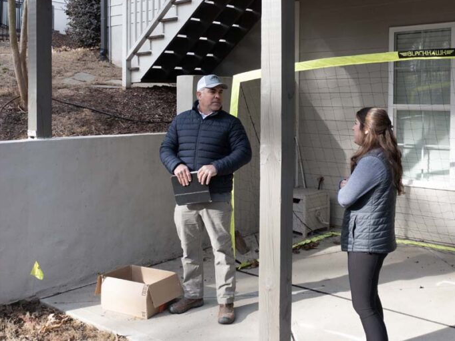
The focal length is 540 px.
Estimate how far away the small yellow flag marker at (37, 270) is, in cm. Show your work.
Opposite edges: (37, 261), (37, 279)
Real span across the view ≈ 14.0 cm
Span in pixels = 279 − 261 = 18 px
Distance from the camera = focal length × real span / span in pixels = 540 × 14.0 / 18 = 420.0 cm
